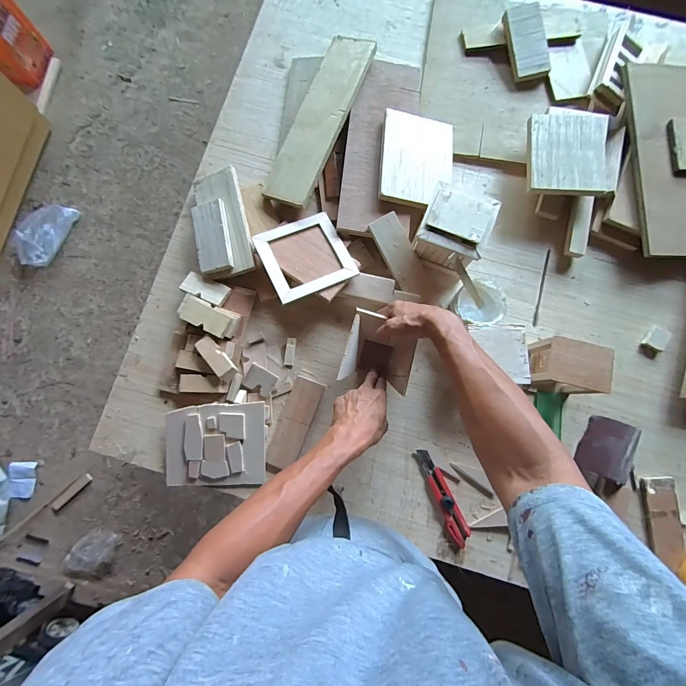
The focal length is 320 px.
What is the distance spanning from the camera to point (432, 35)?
2.374ft

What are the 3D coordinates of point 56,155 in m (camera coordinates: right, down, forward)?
(-1.410, -0.923, 1.598)

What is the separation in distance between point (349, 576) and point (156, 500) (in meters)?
1.379

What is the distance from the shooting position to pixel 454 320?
1.499 ft

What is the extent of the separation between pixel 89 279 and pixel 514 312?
1.746m

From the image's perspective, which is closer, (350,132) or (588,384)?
(588,384)

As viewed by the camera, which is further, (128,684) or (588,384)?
(588,384)

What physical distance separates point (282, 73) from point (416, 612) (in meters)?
0.956

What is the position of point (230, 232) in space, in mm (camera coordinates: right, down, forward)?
(-211, -208, 610)

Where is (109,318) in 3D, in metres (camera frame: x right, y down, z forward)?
(-1.057, -0.111, 1.469)

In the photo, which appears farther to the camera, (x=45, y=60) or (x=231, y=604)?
(x=45, y=60)

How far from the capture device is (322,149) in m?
0.630

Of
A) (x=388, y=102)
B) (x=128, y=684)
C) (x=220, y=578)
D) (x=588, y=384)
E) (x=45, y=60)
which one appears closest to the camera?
(x=128, y=684)

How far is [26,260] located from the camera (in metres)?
1.474

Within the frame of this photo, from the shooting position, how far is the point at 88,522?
1.332 m

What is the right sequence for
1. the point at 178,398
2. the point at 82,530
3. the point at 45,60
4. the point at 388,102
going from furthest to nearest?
the point at 45,60 → the point at 82,530 → the point at 388,102 → the point at 178,398

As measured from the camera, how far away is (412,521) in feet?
1.880

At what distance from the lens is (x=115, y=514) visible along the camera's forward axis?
4.421ft

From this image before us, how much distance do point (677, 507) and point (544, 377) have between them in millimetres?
350

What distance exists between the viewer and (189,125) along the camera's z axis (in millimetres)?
1651

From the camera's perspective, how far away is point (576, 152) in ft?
2.023

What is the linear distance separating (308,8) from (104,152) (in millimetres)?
1411

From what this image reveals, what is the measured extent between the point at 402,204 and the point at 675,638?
24.74 inches
